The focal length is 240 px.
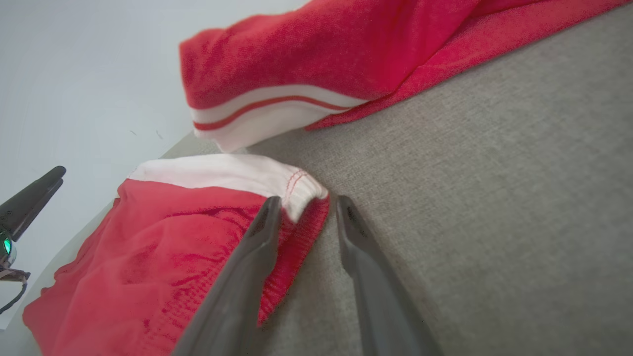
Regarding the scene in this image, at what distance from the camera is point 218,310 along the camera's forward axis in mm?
63

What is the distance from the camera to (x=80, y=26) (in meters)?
0.362

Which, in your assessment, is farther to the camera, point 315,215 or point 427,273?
point 315,215

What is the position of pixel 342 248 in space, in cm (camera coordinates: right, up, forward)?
(1.0, -2.0, 9.2)

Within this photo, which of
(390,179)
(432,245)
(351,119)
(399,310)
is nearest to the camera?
(399,310)

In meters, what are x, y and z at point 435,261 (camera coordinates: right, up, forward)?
(0.040, -0.022, 0.082)

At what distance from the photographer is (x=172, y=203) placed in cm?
16.8

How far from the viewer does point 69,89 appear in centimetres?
41.6

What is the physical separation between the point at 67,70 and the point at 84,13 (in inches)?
4.23

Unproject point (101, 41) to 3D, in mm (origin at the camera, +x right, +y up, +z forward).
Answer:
(-353, 254, 380)

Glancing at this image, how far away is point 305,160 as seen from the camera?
0.147 metres

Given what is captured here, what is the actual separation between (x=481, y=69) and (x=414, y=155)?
51 millimetres

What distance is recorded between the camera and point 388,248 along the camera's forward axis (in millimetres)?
93

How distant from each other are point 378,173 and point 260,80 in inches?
2.49

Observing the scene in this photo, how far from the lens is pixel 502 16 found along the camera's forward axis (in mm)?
109

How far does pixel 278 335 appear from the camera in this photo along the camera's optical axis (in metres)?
0.102

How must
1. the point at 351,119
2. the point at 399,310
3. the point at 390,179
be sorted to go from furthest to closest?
the point at 351,119 → the point at 390,179 → the point at 399,310

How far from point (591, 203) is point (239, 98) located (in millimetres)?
119

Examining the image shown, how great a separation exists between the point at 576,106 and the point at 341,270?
0.102 metres

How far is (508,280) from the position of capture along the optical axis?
0.069 metres

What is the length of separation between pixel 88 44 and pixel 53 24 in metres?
0.053

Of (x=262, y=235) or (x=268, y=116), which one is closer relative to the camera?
(x=262, y=235)

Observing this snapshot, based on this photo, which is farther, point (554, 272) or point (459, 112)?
point (459, 112)
